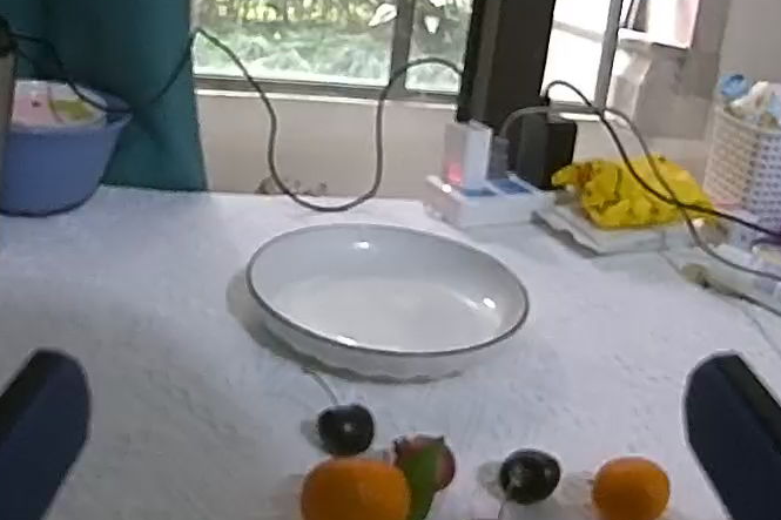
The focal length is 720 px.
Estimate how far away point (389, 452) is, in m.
0.328
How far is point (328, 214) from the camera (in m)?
0.620
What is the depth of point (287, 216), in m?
0.605
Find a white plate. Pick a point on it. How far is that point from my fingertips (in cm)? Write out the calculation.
Where the fingertips would meet: at (379, 343), depth ~ 13.1 cm
White plate: at (388, 303), depth ~ 47.0 cm
Ahead = object depth - fingertip depth = 47.0 - 13.1 = 33.9 cm
Right of the fingertips ~ 0.5 cm
Down from the fingertips ~ 6.3 cm
Straight-line distance = sqrt(ahead**2 + right**2 + down**2) = sqrt(33.9**2 + 0.5**2 + 6.3**2) = 34.5 cm
